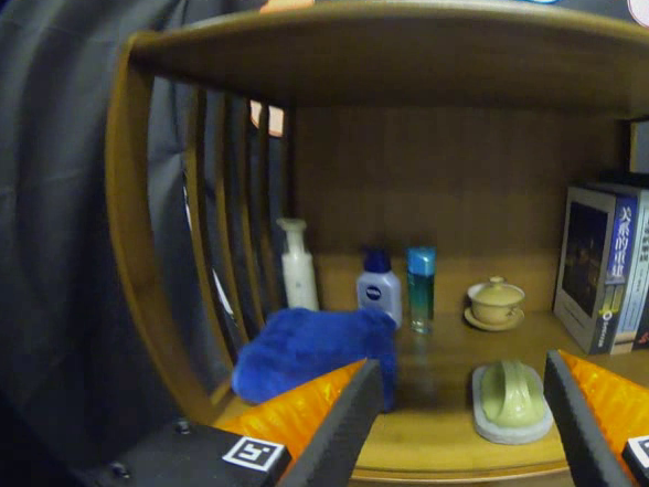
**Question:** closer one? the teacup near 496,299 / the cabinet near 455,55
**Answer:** The closer one is the cabinet.

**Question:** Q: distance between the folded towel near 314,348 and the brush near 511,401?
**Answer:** Approximately 213 millimeters.

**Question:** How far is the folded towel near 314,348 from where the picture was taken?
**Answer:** 387 millimeters from the camera.

